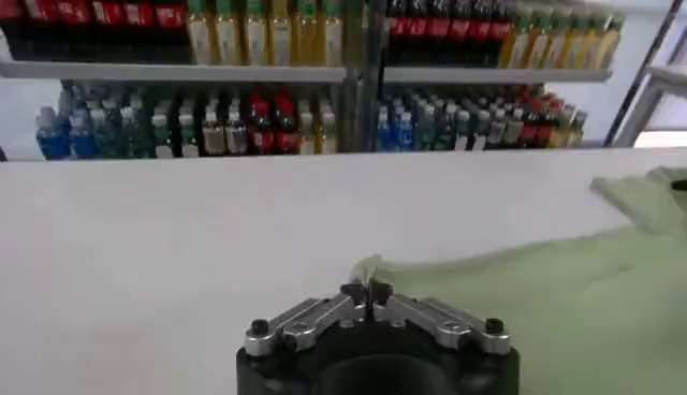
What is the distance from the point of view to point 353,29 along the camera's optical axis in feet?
3.240

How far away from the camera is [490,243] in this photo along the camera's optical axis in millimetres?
307

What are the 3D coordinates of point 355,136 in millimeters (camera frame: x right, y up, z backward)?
(35, 205, -1113)

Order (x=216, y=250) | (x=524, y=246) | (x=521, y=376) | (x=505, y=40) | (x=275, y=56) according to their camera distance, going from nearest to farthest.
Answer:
(x=521, y=376) → (x=216, y=250) → (x=524, y=246) → (x=275, y=56) → (x=505, y=40)

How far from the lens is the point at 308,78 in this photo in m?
1.043

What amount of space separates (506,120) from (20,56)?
1439 mm

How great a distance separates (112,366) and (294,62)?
98.9 cm

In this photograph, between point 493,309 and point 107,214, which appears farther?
point 107,214

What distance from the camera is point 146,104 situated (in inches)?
43.37

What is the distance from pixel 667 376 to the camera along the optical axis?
8.22 inches

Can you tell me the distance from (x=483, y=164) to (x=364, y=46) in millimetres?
666

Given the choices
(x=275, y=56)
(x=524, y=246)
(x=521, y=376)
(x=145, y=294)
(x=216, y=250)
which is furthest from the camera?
(x=275, y=56)

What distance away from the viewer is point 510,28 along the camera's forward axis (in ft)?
3.722

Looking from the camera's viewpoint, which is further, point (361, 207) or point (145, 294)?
point (361, 207)

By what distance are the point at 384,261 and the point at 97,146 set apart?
1073mm

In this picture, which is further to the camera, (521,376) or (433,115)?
(433,115)

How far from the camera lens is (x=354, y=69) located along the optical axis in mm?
1026

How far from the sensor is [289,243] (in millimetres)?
286

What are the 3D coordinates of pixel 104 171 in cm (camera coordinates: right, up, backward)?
(-24.1, 3.1, -35.3)

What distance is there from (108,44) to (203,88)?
324mm

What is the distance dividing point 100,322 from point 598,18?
5.091 ft

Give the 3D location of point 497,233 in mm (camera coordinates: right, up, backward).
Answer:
(138, -28, -319)

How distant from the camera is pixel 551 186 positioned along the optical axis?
405mm
